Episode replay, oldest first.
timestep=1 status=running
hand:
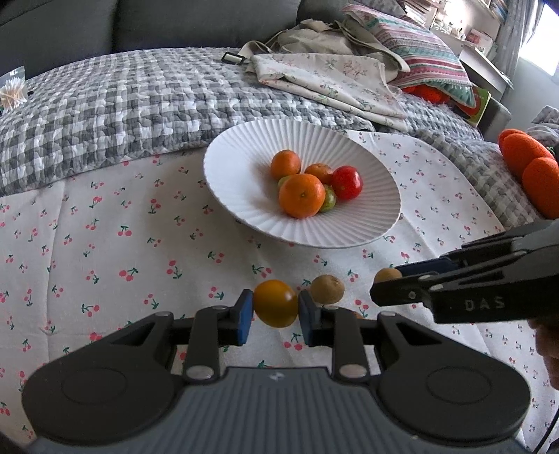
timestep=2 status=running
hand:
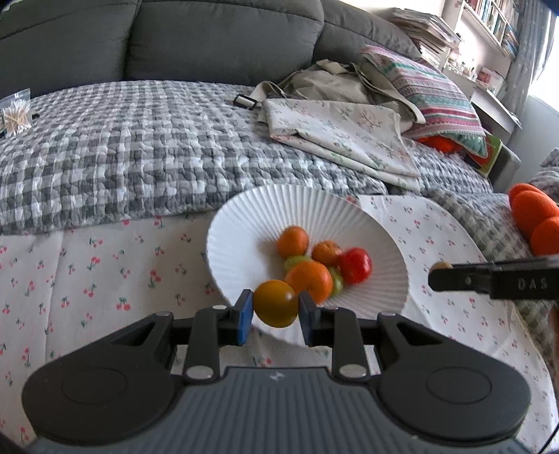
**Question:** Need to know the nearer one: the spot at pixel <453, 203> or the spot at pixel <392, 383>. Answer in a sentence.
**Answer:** That's the spot at pixel <392, 383>.

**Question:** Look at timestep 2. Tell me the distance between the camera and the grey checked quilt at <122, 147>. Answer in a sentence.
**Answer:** That's 0.277 metres.

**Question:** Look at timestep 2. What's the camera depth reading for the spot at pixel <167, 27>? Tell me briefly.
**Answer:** Roughly 0.514 metres.

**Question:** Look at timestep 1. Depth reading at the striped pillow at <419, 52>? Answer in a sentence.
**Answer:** I'd say 0.485 metres.

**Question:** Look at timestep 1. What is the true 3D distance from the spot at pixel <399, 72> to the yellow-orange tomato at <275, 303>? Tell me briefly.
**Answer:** About 0.666 metres.

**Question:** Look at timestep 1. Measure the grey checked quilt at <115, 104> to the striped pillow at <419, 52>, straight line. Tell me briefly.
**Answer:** Approximately 0.706 metres.

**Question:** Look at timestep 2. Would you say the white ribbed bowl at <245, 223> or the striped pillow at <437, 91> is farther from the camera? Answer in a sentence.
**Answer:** The striped pillow is further away.

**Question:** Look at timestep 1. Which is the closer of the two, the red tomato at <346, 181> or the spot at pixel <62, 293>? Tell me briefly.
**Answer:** Going with the spot at pixel <62, 293>.

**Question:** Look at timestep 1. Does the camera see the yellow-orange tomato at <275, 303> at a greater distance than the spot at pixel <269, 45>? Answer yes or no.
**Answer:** No.

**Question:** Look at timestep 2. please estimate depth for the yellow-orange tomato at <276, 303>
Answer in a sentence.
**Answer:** The depth is 0.142 metres.

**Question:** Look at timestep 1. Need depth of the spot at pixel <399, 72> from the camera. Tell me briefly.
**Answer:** Around 0.514 metres.

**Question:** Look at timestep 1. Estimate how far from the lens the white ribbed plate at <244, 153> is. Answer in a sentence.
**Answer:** Its depth is about 0.286 metres.

